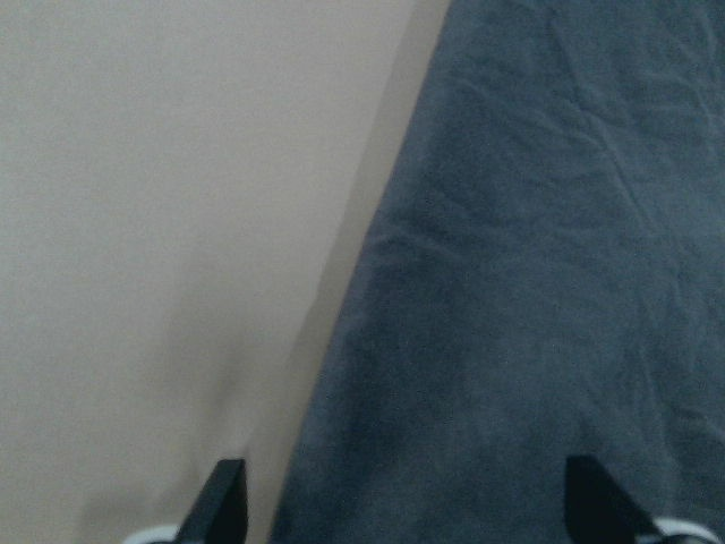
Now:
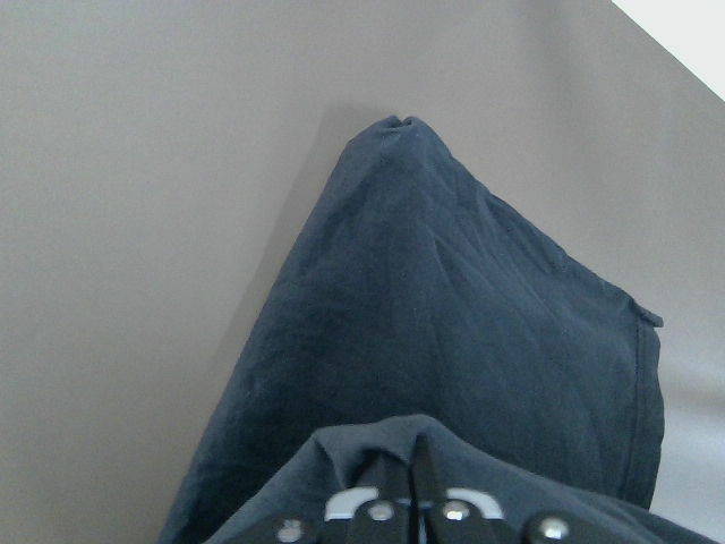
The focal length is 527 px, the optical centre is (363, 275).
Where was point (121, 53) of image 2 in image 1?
out of view
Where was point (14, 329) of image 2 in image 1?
out of view
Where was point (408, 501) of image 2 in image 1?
on the gripper
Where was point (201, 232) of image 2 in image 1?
out of view
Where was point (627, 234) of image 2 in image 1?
out of view
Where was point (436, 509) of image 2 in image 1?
on the gripper
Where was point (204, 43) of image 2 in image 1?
out of view
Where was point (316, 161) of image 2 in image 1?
out of view
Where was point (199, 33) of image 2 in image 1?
out of view
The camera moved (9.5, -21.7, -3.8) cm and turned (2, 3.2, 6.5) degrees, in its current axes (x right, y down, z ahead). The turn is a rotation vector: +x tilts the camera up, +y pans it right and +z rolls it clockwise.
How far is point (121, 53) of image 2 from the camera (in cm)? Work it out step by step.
In image 1: out of view, so can't triangulate
Estimated depth: about 28.6 cm
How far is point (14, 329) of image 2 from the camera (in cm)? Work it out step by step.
In image 1: out of view, so can't triangulate
Estimated depth: about 23.4 cm
